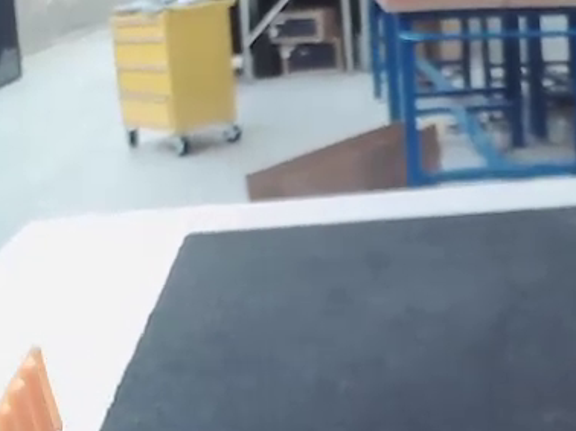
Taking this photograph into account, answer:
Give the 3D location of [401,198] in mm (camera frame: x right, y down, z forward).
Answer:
(144, -21, 1068)

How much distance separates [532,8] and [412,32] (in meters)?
0.503

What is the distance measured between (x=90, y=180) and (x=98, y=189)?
0.226 m

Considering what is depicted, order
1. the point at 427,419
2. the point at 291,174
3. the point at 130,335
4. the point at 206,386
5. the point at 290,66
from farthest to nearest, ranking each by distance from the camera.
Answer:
the point at 290,66 → the point at 291,174 → the point at 130,335 → the point at 206,386 → the point at 427,419

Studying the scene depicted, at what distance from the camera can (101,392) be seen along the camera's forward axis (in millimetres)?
644

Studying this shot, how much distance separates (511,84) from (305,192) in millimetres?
2044

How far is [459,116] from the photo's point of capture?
4.499m

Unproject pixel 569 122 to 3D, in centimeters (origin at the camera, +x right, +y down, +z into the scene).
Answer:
(167.6, -56.5, 481.7)

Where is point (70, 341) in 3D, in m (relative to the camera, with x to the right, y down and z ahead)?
(-0.202, 0.115, 0.741)

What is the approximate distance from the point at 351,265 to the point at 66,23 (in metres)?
8.499

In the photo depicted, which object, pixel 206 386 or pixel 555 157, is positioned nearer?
pixel 206 386

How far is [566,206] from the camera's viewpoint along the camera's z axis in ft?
3.196

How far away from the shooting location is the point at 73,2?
28.649 feet

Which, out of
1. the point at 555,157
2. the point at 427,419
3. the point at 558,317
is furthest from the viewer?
the point at 555,157

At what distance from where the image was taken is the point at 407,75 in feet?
10.776

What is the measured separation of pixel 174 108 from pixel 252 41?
3.124m

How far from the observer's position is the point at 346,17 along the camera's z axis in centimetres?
807.2

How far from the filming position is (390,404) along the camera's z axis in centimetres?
58.5

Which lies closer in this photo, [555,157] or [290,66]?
[555,157]

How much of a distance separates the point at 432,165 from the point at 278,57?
16.370ft

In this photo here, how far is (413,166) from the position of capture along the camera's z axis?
337.1 cm

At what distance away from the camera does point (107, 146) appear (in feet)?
18.128

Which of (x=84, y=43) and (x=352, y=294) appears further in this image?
(x=84, y=43)
